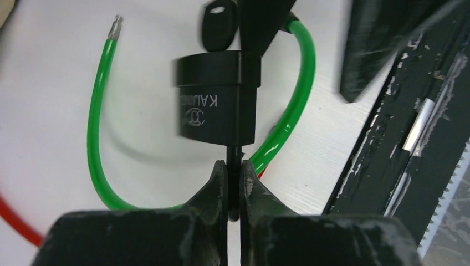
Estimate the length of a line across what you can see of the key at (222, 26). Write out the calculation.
Physical span ≈ 2.1 cm
Edge pixels: (200, 26), (238, 26)
Apparent span = 238 - 200 = 38 px
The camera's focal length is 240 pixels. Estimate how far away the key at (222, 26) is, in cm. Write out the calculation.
Depth = focal length × physical span / apparent span = 240 × 2.1 / 38 = 13.3 cm
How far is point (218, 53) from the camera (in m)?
0.121
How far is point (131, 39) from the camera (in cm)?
31.6
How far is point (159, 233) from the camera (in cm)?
3.3
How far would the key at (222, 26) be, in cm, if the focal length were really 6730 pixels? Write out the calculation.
Depth = focal length × physical span / apparent span = 6730 × 2.1 / 38 = 371.9 cm
